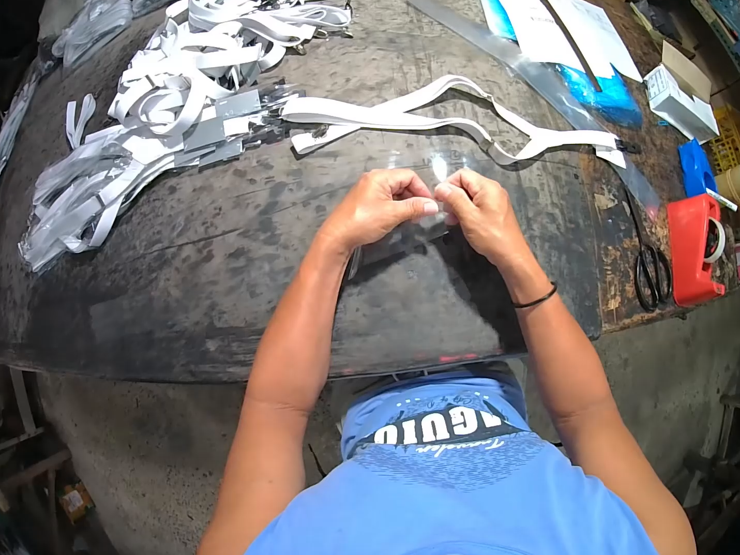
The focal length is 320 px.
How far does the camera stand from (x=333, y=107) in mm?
423

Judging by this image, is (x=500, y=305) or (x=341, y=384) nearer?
(x=500, y=305)

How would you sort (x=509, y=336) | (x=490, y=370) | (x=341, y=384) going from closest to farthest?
(x=509, y=336), (x=490, y=370), (x=341, y=384)

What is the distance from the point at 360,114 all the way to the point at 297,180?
0.438 ft

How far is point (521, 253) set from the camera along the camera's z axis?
0.31 metres

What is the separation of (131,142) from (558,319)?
2.072 ft

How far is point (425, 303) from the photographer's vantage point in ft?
1.33

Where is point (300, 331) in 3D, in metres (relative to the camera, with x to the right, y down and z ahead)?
(-0.075, 0.058, 0.336)

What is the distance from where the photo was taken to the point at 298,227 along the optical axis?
0.42m

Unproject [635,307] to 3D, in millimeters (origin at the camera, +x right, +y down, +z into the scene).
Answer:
(446, 51, 395)

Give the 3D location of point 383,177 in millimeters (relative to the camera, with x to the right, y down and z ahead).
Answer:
(14, -109, 333)

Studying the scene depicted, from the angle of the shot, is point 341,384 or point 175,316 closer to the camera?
point 175,316

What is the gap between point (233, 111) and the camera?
0.40m

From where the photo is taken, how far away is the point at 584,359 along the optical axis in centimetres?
28.3

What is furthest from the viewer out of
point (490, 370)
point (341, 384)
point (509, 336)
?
point (341, 384)

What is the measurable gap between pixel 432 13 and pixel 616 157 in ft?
1.45

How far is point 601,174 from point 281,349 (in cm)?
56.2

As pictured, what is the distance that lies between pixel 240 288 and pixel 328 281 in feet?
0.47

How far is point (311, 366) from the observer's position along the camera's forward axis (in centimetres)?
34.0

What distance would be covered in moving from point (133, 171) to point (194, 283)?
208 millimetres

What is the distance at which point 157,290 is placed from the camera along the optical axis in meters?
0.41

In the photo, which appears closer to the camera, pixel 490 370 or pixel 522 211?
pixel 522 211

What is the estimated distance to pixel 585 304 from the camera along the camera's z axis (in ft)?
1.31
